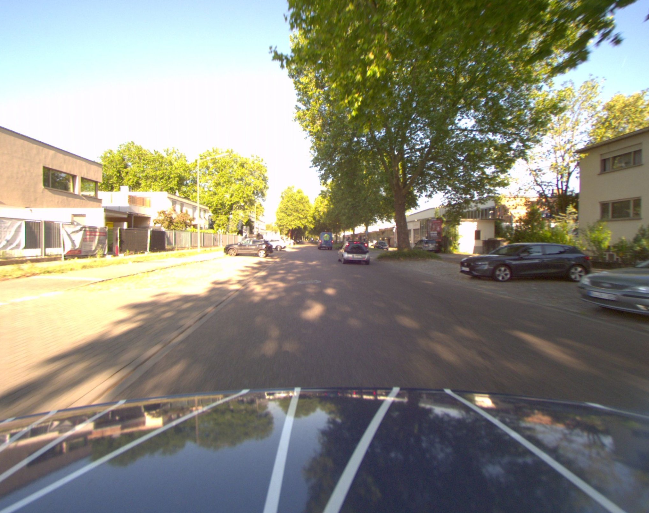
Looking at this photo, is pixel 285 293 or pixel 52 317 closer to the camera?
pixel 52 317

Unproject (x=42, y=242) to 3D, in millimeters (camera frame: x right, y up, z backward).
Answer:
(-13939, 662, -13076)

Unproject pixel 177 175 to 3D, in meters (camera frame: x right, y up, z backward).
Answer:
(-26.64, 14.64, -49.50)

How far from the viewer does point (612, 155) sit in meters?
20.9

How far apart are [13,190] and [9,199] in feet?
1.87

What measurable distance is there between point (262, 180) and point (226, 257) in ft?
110

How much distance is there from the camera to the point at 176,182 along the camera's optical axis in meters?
49.5

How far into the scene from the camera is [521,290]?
31.9ft

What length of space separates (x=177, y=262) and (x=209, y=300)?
34.1 ft

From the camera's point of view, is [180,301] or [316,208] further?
[316,208]

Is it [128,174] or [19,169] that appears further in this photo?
[128,174]

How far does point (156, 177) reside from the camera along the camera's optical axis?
52.0 meters

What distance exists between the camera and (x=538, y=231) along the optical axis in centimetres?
1969

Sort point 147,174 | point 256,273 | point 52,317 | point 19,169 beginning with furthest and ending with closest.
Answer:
point 147,174, point 19,169, point 256,273, point 52,317

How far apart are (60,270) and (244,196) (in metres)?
43.1

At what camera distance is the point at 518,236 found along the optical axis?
21708 millimetres

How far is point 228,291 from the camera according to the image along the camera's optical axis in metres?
9.24

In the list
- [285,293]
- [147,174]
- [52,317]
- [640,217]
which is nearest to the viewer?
[52,317]

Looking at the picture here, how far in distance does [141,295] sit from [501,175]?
85.6 ft

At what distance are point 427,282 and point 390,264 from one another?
7843 millimetres

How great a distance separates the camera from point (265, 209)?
192ft

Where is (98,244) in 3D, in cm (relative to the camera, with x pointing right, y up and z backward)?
(-1404, 71, -1670)

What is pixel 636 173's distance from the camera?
19274 millimetres
